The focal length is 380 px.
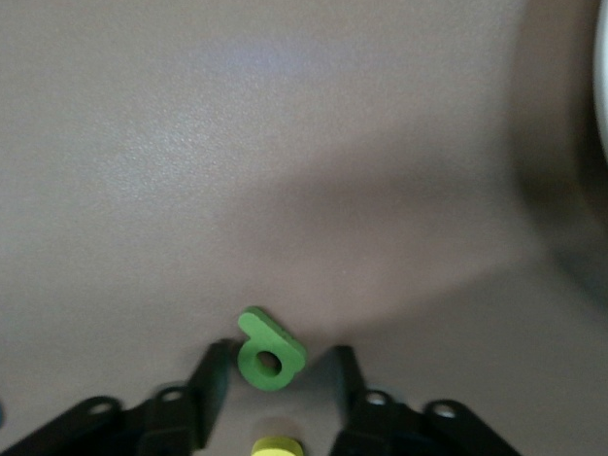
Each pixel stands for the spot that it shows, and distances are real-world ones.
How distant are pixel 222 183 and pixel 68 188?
0.065m

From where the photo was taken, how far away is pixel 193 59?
0.140 m

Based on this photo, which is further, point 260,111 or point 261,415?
point 261,415

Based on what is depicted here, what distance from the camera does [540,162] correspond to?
0.434 feet

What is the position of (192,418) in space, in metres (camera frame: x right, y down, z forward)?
(-0.033, 0.056, 0.110)

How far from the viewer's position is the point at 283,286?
0.495 ft

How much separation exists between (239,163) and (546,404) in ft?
0.510

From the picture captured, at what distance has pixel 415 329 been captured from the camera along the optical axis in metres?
0.149

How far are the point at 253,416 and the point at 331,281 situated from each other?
71mm

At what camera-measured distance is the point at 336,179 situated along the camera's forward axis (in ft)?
0.466

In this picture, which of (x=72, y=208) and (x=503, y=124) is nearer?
(x=503, y=124)

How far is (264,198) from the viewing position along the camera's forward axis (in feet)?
0.478

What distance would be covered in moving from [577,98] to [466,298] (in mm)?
80

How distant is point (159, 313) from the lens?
158mm

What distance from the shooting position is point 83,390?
6.63 inches

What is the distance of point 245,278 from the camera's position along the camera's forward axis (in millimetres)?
152

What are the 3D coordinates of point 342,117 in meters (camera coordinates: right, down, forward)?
(0.014, -0.041, 0.138)

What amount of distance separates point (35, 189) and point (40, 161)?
12 mm

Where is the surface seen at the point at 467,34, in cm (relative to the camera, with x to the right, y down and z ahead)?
(5.7, -6.7, 12.9)

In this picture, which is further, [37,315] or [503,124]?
[37,315]

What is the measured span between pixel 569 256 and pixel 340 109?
0.101 metres
